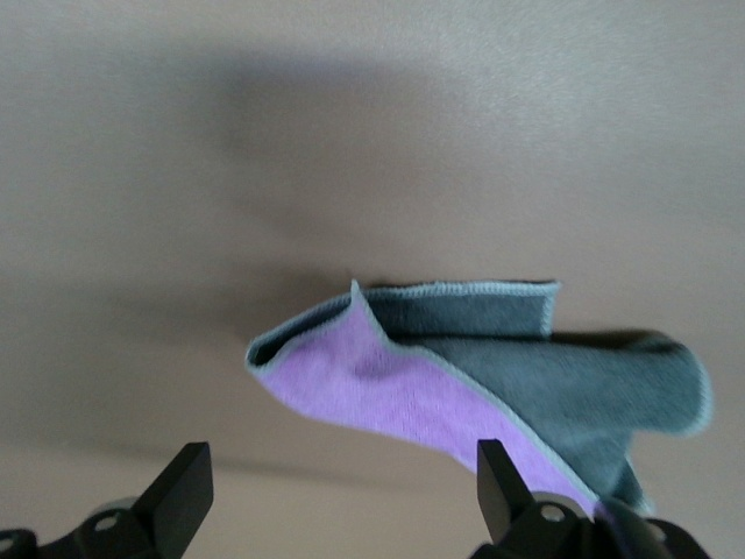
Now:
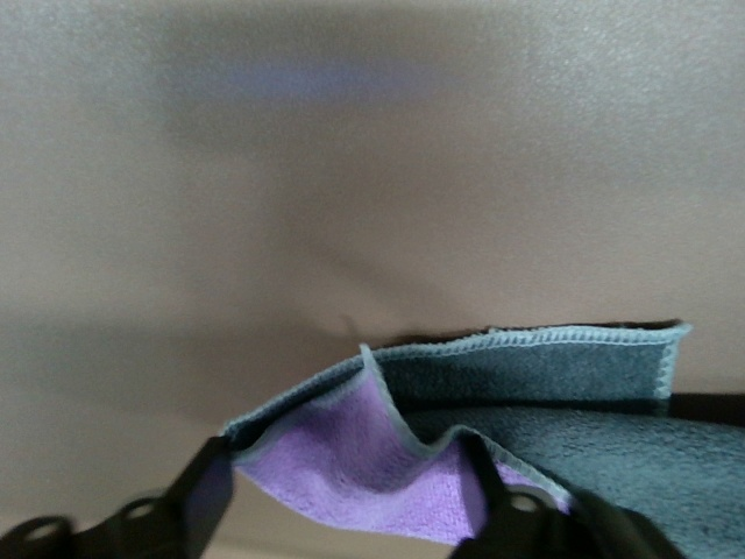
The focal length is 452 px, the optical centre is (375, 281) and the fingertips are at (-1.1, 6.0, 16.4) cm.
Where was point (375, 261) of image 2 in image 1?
[358, 230]
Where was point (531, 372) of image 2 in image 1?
[462, 313]
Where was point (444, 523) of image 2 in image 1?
[402, 420]
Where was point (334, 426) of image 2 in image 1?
[327, 342]
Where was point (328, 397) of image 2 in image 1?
[323, 323]
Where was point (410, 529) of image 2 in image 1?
[377, 423]
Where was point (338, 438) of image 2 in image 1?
[329, 351]
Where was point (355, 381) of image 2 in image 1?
[347, 310]
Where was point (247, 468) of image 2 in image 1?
[264, 378]
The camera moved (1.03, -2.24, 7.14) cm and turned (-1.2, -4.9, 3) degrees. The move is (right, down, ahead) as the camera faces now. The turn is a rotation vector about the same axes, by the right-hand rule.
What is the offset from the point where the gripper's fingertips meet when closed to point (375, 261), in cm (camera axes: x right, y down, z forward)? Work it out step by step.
Same point in image 1: (358, 230)
Lens distortion: small
With the camera's turn undone = (358, 230) rotated by (1.2, 4.9, -3) degrees = (394, 220)
Shift in y = 220 - 261 = -41 px
Pixels from centre = 220 - 281 = -61 px
Depth = (focal length * move down - pixels from centre * move ahead) / shift = (452 * (-2.24) - (-61) * 7.14) / (-41) = (-1012.48 - (-435.54)) / (-41) = -576.94 / (-41) = 14.1 cm
Right of the camera = (x - centre x) * depth / focal length = (375 - 375) * 14.1 / 452 = 0.0 cm
Down from the camera = (y - centre y) * depth / focal length = (261 - 281) * 14.1 / 452 = -0.6 cm
From the fingertips = (right, down, depth) - fingertips = (0.0, -0.6, 14.1) - (-1.1, 6.0, 16.4) = (1.1, -6.6, -2.3) cm
Would closing now pinch that exact spot? no
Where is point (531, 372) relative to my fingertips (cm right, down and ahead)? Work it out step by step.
Same point in image 1: (462, 313)
Lens distortion: small
With the camera's turn undone = (462, 313) rotated by (1.2, 4.9, -3) degrees = (504, 298)
Shift in y = 298 - 372 = -74 px
Pixels from centre = 298 - 281 = 17 px
Depth = (focal length * move down - pixels from centre * move ahead) / shift = (452 * (-2.24) - 17 * 7.14) / (-74) = (-1012.48 - 121.38) / (-74) = -1133.86 / (-74) = 15.3 cm
Right of the camera = (x - centre x) * depth / focal length = (531 - 375) * 15.3 / 452 = 5.3 cm
Down from the camera = (y - centre y) * depth / focal length = (372 - 281) * 15.3 / 452 = 3.1 cm
From the fingertips = (right, down, depth) - fingertips = (5.3, 3.1, 15.3) - (-1.1, 6.0, 16.4) = (6.4, -2.9, -1.1) cm
Would closing now pinch that exact spot? no
